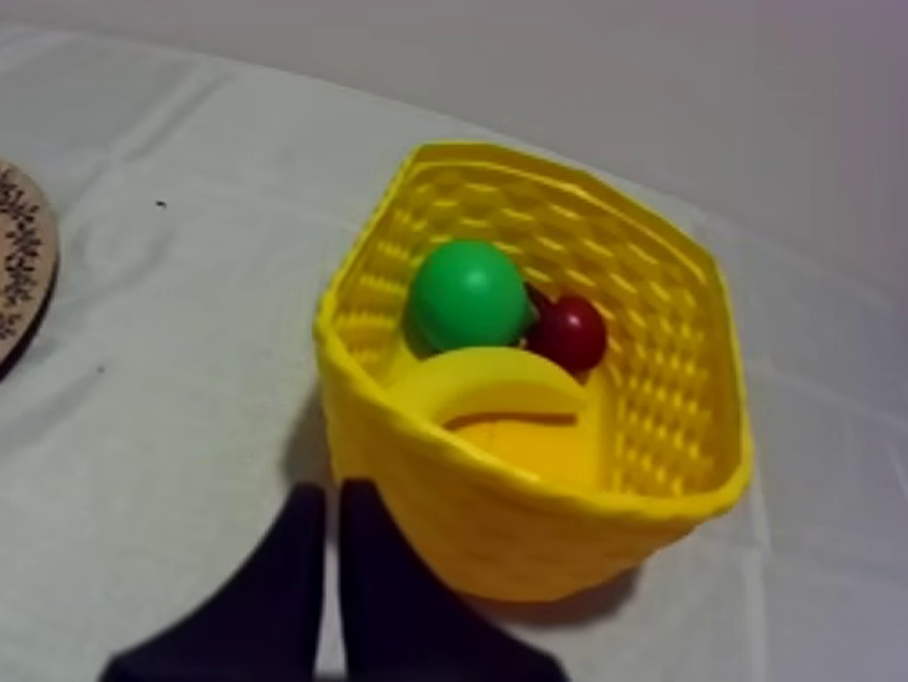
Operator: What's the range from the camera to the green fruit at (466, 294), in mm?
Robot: Somewhere near 357 mm.
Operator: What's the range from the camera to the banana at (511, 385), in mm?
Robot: Somewhere near 354 mm.
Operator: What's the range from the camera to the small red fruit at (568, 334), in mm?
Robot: Somewhere near 377 mm.
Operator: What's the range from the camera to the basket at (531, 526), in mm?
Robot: Somewhere near 227 mm.
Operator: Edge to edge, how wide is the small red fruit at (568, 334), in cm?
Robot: Probably around 4.1 cm.
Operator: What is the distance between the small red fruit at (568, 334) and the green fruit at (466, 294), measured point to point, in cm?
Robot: 6.7 cm or so.
